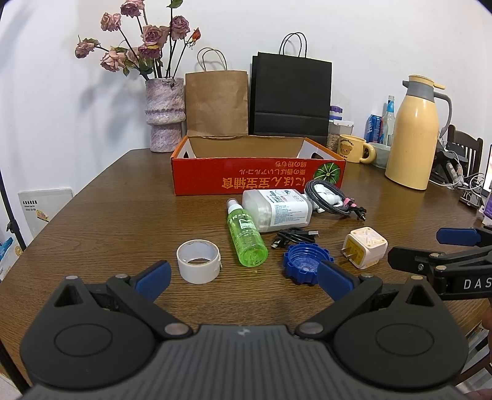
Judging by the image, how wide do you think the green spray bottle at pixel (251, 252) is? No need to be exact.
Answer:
3 cm
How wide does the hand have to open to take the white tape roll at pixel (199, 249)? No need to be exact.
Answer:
4 cm
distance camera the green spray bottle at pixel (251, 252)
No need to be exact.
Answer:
24 cm
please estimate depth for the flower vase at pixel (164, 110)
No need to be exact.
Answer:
62 cm
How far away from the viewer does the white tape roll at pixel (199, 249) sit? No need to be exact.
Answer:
25 cm
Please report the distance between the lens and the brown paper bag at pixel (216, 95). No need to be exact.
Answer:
67 cm
